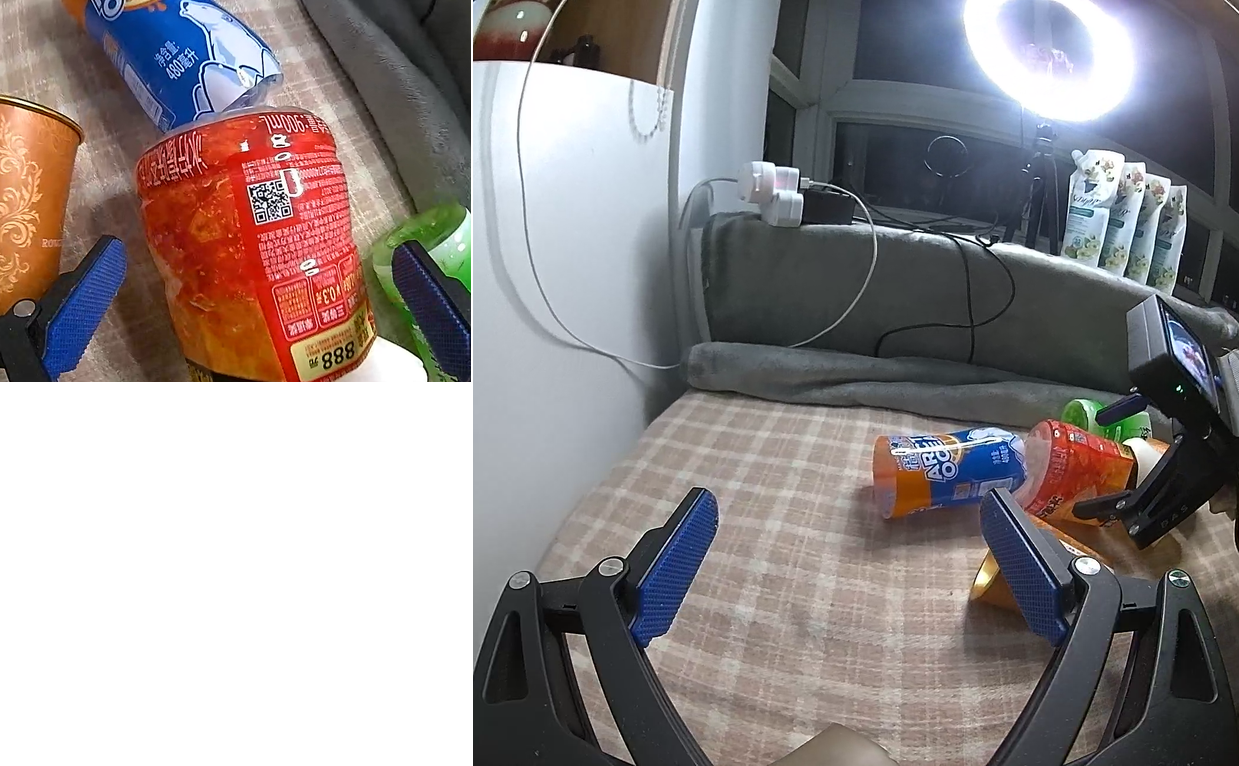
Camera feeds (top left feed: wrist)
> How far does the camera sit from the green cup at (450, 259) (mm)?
135 millimeters
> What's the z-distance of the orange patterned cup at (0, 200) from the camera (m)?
0.095 meters
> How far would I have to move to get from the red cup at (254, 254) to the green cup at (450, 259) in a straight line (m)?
0.110 meters
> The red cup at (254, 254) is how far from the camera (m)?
0.095 meters
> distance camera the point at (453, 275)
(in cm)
13.4 centimeters
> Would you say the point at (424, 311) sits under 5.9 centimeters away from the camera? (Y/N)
N
